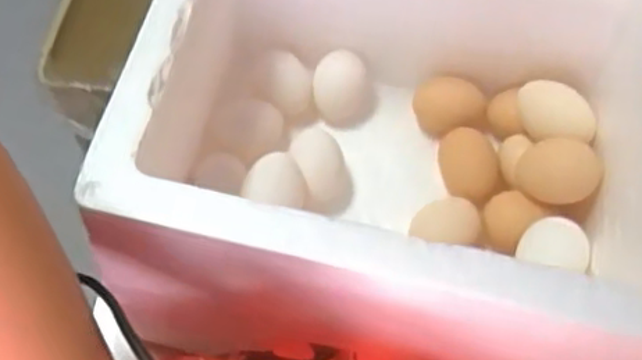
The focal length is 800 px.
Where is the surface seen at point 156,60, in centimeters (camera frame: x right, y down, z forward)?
(-9.2, -6.7, 43.9)

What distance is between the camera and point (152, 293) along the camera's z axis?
462 millimetres

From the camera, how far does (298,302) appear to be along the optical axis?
1.410 feet

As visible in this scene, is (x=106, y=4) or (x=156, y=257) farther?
(x=106, y=4)

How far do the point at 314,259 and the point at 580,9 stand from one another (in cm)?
28.5

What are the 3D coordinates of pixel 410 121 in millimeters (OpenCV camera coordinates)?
(68, -46, 620)

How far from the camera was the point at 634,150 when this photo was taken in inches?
20.41

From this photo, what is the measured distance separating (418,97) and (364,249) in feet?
0.843

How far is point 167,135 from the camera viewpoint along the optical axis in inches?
22.47

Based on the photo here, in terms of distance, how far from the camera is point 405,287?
1.293 feet

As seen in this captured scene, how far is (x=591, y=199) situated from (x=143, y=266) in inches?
11.58

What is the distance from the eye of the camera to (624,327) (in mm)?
388

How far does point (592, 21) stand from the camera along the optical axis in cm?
55.7

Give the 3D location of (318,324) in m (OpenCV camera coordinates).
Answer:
(-0.002, 0.077, 0.446)

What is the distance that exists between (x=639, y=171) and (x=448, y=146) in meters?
0.156

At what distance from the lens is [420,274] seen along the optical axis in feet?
1.292

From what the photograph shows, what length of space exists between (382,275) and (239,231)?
7.2cm

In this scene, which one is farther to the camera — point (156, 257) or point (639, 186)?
point (639, 186)

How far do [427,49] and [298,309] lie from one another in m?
0.259

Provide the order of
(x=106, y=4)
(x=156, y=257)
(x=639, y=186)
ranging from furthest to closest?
(x=106, y=4), (x=639, y=186), (x=156, y=257)

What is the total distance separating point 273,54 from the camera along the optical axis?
0.606 m

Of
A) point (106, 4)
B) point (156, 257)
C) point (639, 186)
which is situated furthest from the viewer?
point (106, 4)
